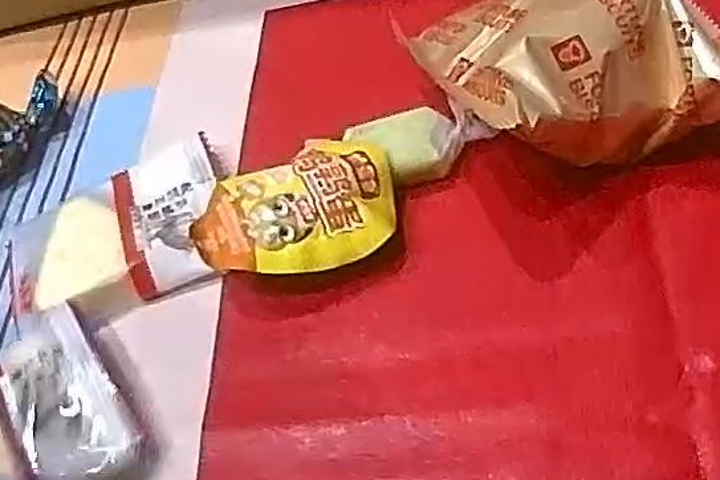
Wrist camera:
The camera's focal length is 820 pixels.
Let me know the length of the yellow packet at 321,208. 4.4cm
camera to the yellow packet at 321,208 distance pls 17.1cm
